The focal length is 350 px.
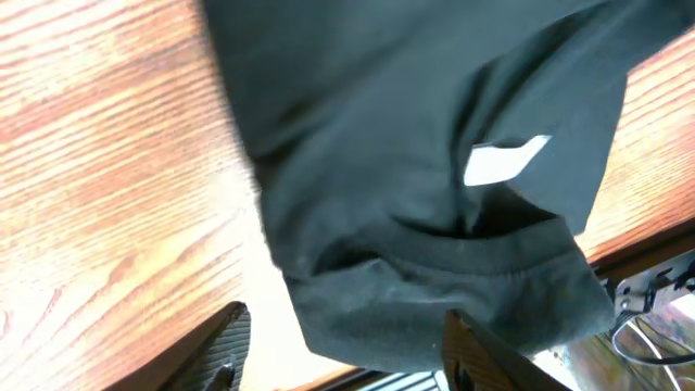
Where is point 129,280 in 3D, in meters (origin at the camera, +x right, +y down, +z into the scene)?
(-0.137, 0.053, 0.219)

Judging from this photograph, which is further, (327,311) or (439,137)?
(327,311)

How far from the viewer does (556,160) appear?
0.765 feet

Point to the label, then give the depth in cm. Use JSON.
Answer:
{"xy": [502, 161], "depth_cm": 21.8}

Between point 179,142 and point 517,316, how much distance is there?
0.706 feet

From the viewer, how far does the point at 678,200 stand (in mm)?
298

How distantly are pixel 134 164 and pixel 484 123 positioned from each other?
0.193 m

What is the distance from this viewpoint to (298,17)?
158 millimetres

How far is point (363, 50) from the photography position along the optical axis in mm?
169

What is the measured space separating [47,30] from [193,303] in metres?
0.172

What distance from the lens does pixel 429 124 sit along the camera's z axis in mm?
198

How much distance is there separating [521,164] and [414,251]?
0.089m

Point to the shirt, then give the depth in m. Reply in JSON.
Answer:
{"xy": [436, 196], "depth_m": 0.222}

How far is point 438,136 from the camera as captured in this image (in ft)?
0.668

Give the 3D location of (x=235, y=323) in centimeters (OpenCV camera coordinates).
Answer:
(-2.7, 3.0, 8.4)

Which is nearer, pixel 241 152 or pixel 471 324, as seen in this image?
pixel 471 324

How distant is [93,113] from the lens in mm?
166

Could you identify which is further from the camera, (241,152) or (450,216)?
(450,216)

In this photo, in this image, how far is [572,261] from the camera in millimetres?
210
